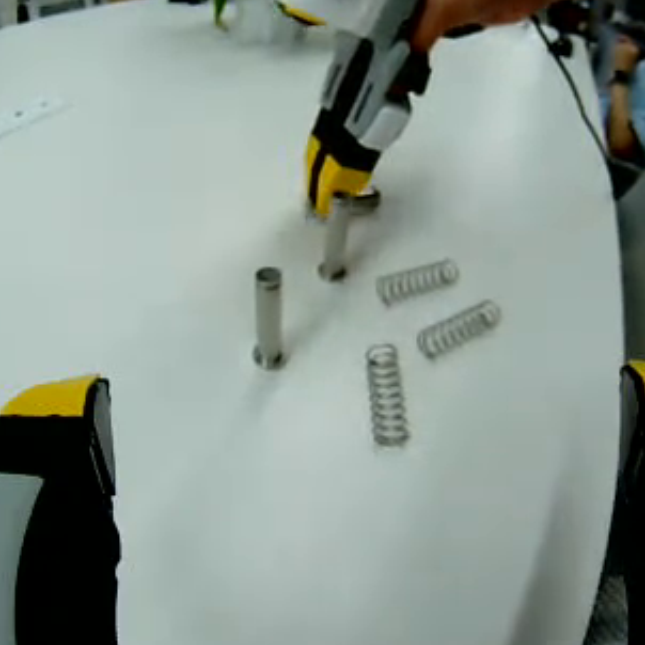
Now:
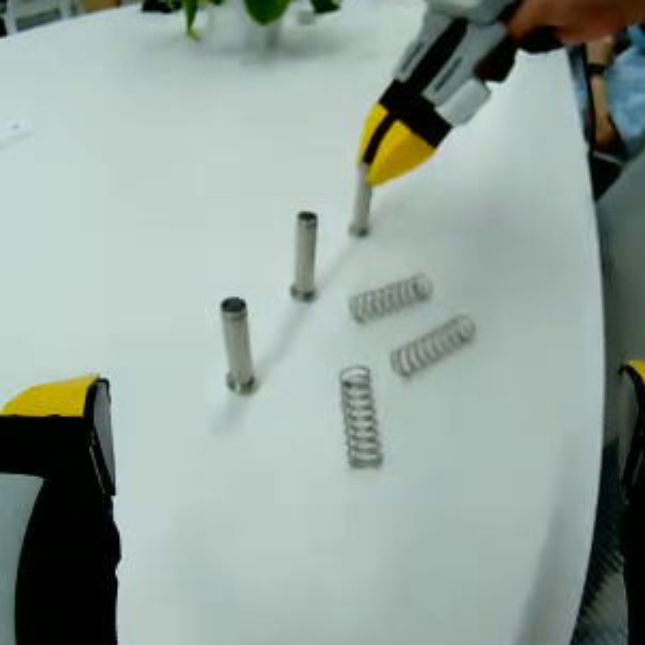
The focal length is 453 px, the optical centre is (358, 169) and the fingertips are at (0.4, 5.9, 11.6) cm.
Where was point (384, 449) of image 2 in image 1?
[410, 427]
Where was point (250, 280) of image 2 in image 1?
[279, 256]
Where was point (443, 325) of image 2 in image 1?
[469, 309]
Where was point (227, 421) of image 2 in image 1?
[253, 398]
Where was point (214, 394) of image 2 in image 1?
[241, 369]
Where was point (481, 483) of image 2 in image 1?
[502, 466]
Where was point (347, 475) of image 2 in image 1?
[371, 453]
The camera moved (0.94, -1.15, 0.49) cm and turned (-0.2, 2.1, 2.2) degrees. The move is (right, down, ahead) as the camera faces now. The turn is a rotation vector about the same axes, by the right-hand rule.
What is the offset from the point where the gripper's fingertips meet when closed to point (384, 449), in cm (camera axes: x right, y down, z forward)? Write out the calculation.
In image 1: (410, 427)
Lens distortion: too large to triangulate
Depth ≈ 18.6 cm
Right of the camera ≈ 1.2 cm
Down from the camera ≈ 13.3 cm
Offset = (right, down, depth) - fingertips = (1.2, 13.3, 18.6) - (0.4, 5.9, 11.6) = (0.8, 7.4, 7.0) cm
Would closing now pinch that exact spot? no
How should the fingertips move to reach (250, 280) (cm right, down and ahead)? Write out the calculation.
In image 1: (279, 256)
Lens distortion: too large to triangulate
Depth ≈ 27.9 cm
Right of the camera ≈ -6.9 cm
Down from the camera ≈ 7.1 cm
Offset = (right, down, depth) - fingertips = (-6.9, 7.1, 27.9) - (0.4, 5.9, 11.6) = (-7.3, 1.2, 16.3) cm
Would closing now pinch that exact spot? no
